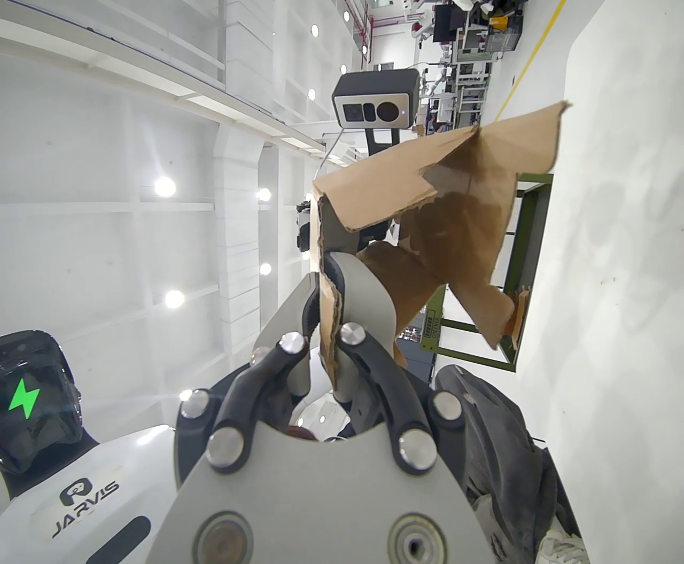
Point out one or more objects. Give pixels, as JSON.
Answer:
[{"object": "carton", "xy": [459, 214]}]

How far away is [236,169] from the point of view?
3918mm

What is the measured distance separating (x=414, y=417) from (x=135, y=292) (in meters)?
4.241

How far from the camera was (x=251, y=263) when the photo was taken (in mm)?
4432

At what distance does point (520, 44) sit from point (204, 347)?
5.605 meters

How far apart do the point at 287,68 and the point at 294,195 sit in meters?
2.181

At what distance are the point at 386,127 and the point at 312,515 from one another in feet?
0.800

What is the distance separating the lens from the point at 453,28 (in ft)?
7.633

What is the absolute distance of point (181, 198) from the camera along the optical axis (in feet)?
12.174

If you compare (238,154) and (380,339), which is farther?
(238,154)

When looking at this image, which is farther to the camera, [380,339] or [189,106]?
[189,106]

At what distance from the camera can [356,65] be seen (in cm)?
551.6

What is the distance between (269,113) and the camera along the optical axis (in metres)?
4.158

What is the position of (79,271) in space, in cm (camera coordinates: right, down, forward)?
(-293.7, -4.0, 286.7)

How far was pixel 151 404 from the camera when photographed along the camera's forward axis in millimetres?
3658

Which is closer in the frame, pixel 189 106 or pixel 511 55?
pixel 511 55

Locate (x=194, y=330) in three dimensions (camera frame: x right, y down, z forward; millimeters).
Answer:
(-2163, 894, 4029)

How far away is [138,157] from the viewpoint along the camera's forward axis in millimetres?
3202
